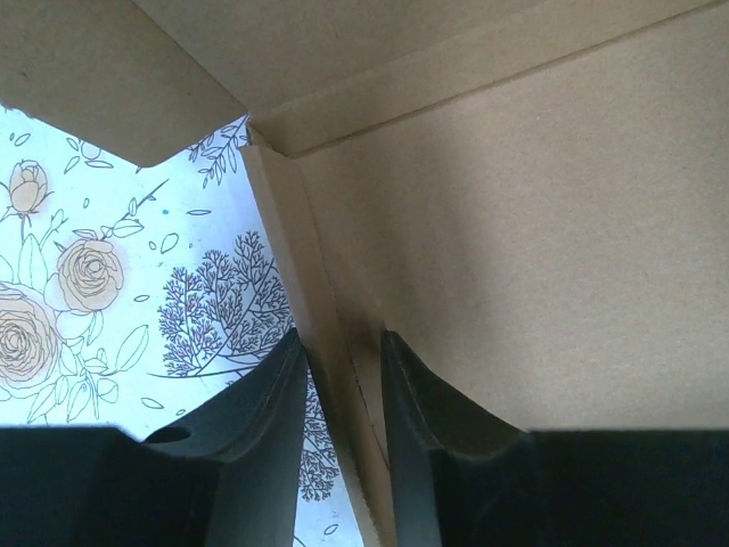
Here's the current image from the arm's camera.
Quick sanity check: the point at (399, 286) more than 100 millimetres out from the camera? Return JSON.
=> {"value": true}
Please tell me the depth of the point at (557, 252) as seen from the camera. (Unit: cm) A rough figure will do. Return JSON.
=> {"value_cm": 14}
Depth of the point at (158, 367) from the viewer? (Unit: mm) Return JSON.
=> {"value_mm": 168}
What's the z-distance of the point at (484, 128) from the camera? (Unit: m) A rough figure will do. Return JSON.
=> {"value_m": 0.14}
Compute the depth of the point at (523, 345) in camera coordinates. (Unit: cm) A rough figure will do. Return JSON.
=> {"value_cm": 15}
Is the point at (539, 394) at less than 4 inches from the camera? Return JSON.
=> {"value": false}
